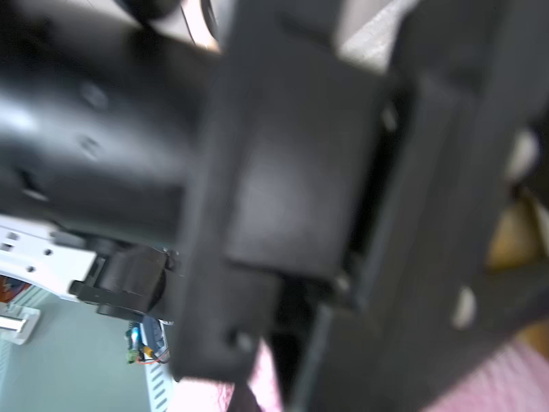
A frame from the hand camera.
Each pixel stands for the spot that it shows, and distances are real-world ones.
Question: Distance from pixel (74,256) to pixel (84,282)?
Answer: 26mm

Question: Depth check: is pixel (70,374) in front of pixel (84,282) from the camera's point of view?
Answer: Nope

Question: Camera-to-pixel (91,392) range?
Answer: 335mm

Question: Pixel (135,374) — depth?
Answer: 322mm

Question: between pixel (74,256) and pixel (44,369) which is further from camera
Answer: Pixel (44,369)

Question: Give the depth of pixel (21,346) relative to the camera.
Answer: 458mm

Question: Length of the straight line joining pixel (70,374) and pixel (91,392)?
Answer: 77mm

